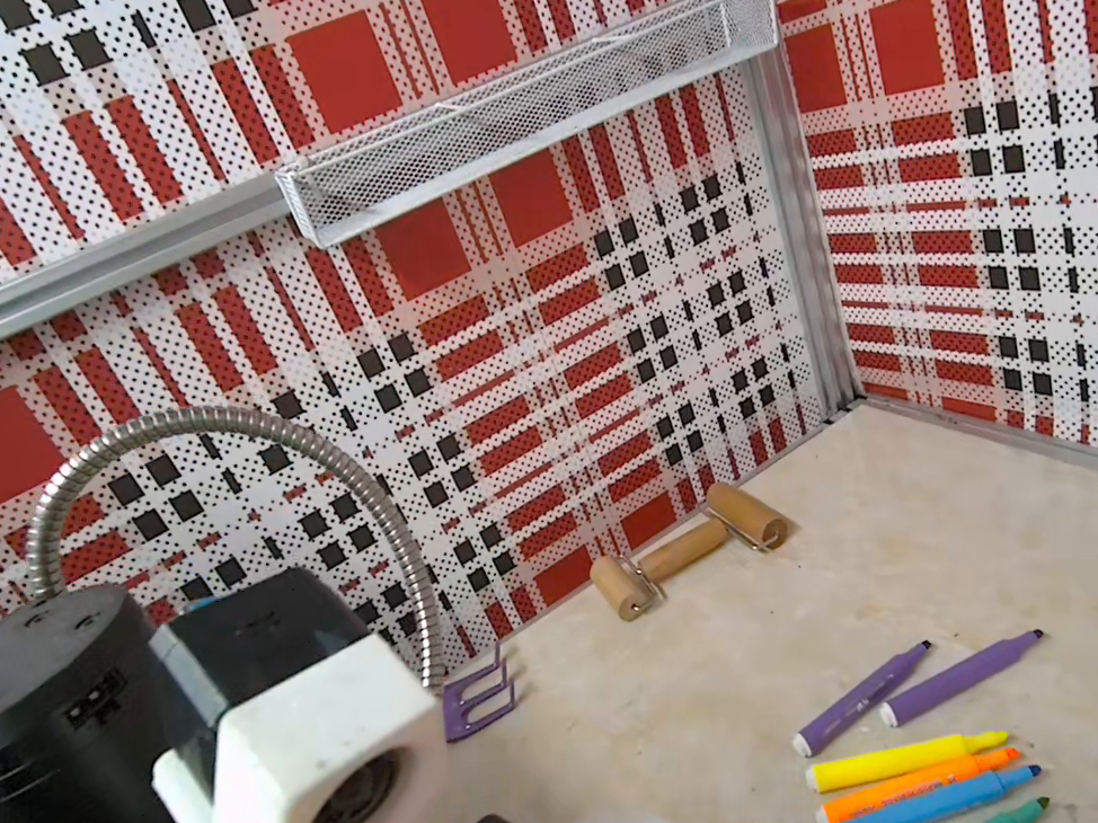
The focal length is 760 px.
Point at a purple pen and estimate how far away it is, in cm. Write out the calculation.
Position in the image: (840, 716)
Edges: (797, 750), (931, 643)
Size in the image = sqrt((931 - 797)**2 + (750 - 643)**2) = 171 px
Real size ~ 12.3 cm
Depth = focal length * real size / size in the image = 760 * 12.3 / 171 = 54.7 cm
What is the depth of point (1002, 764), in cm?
45.0
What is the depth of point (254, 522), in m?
0.68
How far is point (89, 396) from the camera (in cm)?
59.2
